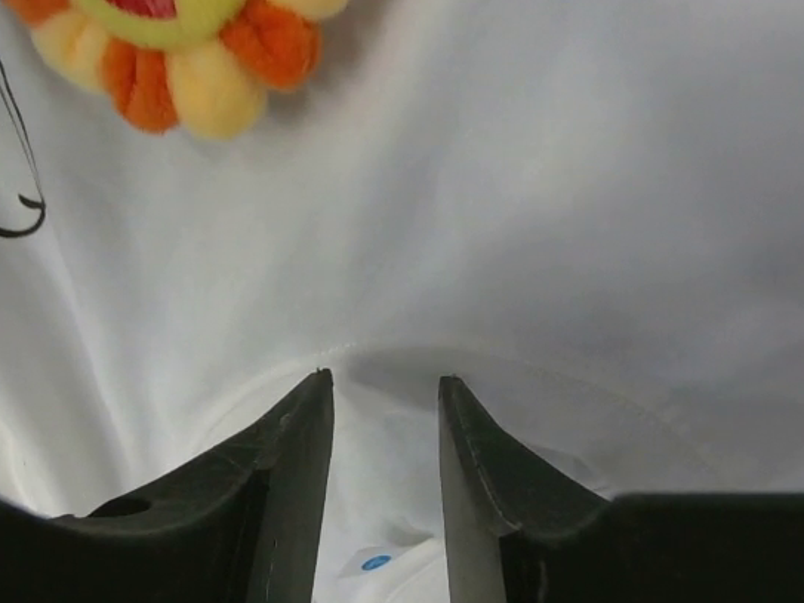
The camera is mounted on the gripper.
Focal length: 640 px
Viewed in portrait after a clockwise quarter-turn, does the orange-yellow fuzzy brooch at <184, 33> lie toward the top or bottom?
[A] top
[B] bottom
A
To set a sponge in the opposite half of the image from the part of the white garment at <624, 191>, should the robot put it in the right or left half?
[A] right
[B] left
B
